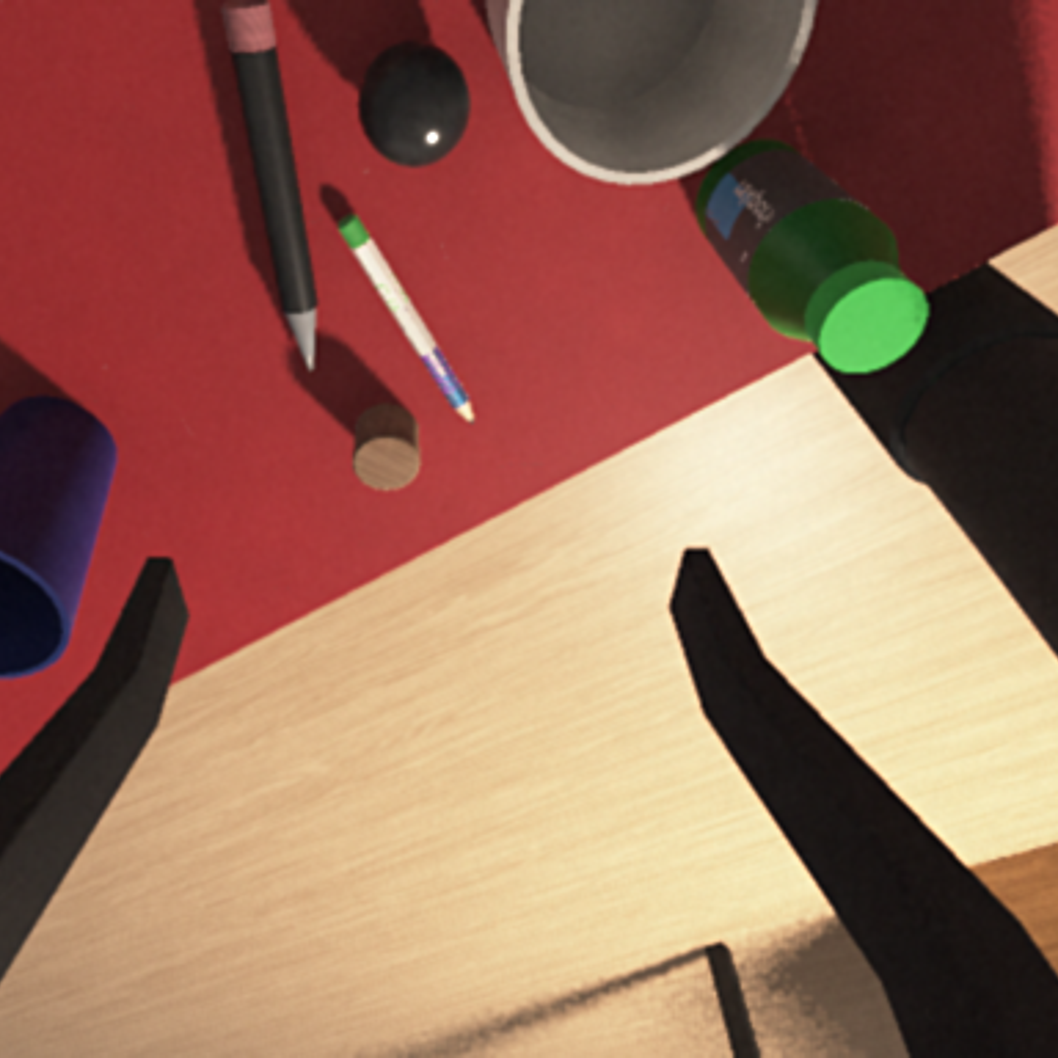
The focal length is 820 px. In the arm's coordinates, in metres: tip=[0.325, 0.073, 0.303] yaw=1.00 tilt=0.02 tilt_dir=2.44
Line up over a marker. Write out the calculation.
Marker: pixel (274, 163)
Where the gripper would land: (418, 164)
Offset right in the image ≈ -0.054 m
Offset up in the image ≈ -0.004 m
Image right, in the arm's axes = (cos(yaw), sin(yaw)) = (cos(1.00), sin(1.00)) = (0.540, 0.841)
Image up, in the arm's axes = (-sin(yaw), cos(yaw)) = (-0.841, 0.540)
Move = offset right × image right + offset up × image up = -0.054 × (0.540, 0.841) + (-0.004) × (-0.841, 0.540) = (-0.026, -0.048) m
Target = tip + move = (0.325, 0.073) + (-0.026, -0.048) = (0.299, 0.025) m
Length of the move = √((-0.026)² + (-0.048)²) = 0.055 m
Lined up before moving (within 0.02 m)? 0.055 ≥ 0.02, so no
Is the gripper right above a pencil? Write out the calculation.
Pencil: pixel (403, 312)
Where the gripper would land: (418, 164)
Offset right in the image ≈ -0.008 m
Offset up in the image ≈ -0.068 m
Image right, in the arm's axes = (cos(yaw), sin(yaw)) = (cos(1.00), sin(1.00)) = (0.540, 0.841)
Image up, in the arm's axes = (-sin(yaw), cos(yaw)) = (-0.841, 0.540)
Move = offset right × image right + offset up × image up = -0.008 × (0.540, 0.841) + (-0.068) × (-0.841, 0.540) = (0.053, -0.043) m
Target = tip + move = (0.325, 0.073) + (0.053, -0.043) = (0.378, 0.030) m
Length of the move = √(0.053² + (-0.043)²) = 0.068 m
Lined up (within 0.02 m)? 0.068 ≥ 0.02, so no
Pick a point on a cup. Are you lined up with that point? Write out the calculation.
Cup: pixel (4, 511)
Where the gripper would land: (418, 164)
Offset right in the image ≈ -0.160 m
Offset up in the image ≈ -0.105 m
Image right, in the arm's axes = (cos(yaw), sin(yaw)) = (cos(1.00), sin(1.00)) = (0.540, 0.841)
Image up, in the arm's axes = (-sin(yaw), cos(yaw)) = (-0.841, 0.540)
Move = offset right × image right + offset up × image up = -0.160 × (0.540, 0.841) + (-0.105) × (-0.841, 0.540) = (0.002, -0.191) m
Target = tip + move = (0.325, 0.073) + (0.002, -0.191) = (0.327, -0.118) m
Length of the move = √(0.002² + (-0.191)²) = 0.191 m
Lined up (within 0.02 m)? 0.191 ≥ 0.02, so no
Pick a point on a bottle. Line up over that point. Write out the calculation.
Bottle: pixel (808, 254)
Where the gripper would land: (418, 164)
Offset right in the image ≈ 0.120 m
Offset up in the image ≈ -0.012 m
Image right, in the arm's axes = (cos(yaw), sin(yaw)) = (cos(1.00), sin(1.00)) = (0.540, 0.841)
Image up, in the arm's axes = (-sin(yaw), cos(yaw)) = (-0.841, 0.540)
Move = offset right × image right + offset up × image up = 0.120 × (0.540, 0.841) + (-0.012) × (-0.841, 0.540) = (0.075, 0.094) m
Target = tip + move = (0.325, 0.073) + (0.075, 0.094) = (0.400, 0.167) m
Length of the move = √(0.075² + 0.094²) = 0.120 m
Lined up before moving (within 0.02 m)? 0.120 ≥ 0.02, so no
